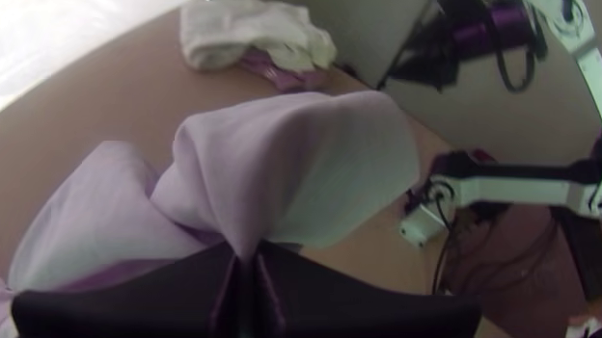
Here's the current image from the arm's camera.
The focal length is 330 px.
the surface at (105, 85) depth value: 48.8 cm
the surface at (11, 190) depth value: 32.8 cm
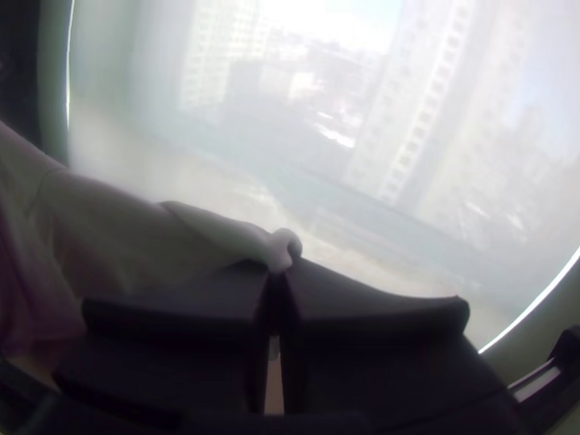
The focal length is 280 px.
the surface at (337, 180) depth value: 61.3 cm
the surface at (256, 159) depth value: 66.6 cm
